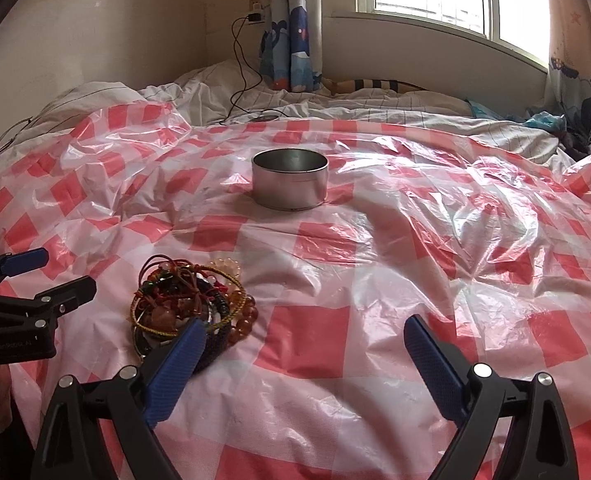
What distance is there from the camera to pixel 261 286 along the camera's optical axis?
0.203 metres

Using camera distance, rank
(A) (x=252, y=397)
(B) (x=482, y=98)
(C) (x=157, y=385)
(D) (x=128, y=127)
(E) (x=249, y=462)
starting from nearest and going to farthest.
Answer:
(C) (x=157, y=385) < (E) (x=249, y=462) < (A) (x=252, y=397) < (D) (x=128, y=127) < (B) (x=482, y=98)

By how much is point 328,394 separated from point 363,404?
20mm

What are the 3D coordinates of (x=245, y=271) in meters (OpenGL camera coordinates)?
(-0.044, -0.027, -0.218)

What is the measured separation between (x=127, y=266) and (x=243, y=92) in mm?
839

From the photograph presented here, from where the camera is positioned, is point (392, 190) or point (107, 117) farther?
point (107, 117)

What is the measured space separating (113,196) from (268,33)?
0.976m

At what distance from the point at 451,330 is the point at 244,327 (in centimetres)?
14.5

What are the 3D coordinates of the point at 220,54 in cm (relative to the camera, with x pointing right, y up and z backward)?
(-37.9, 91.7, -96.4)

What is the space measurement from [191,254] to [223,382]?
5.89 inches

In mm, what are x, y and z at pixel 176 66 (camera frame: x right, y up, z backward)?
(-540, 789, -850)

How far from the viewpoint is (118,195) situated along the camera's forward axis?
362 mm

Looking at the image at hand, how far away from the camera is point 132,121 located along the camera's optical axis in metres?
0.449

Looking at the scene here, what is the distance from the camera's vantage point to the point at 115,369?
0.397 ft

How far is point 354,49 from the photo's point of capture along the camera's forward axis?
865 mm

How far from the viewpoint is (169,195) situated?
0.338 m

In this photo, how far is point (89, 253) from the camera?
240 millimetres

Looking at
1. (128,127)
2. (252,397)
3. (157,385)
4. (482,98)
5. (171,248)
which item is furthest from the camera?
(482,98)

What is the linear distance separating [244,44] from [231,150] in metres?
0.887

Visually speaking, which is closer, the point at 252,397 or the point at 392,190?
the point at 252,397

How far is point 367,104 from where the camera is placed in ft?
2.501

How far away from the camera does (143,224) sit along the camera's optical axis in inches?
11.41

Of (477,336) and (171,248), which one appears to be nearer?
(477,336)
